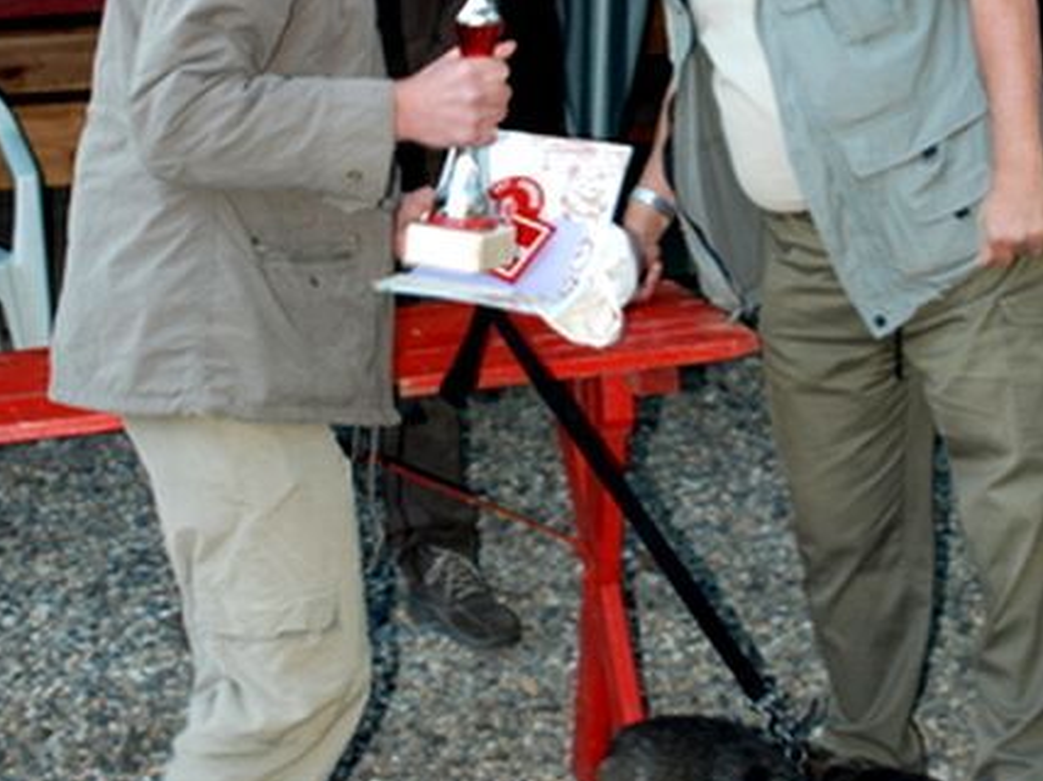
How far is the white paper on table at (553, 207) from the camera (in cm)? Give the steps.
Endpoints: (378, 287), (628, 146)
Physical size ≈ 41.0 cm
Size in the image = sqrt((628 - 378)^2 + (287 - 146)^2) = 287 px
Focal length ≈ 2450 px
Depth = focal length * physical size / size in the image = 2450 * 41.0 / 287 = 350.0 cm
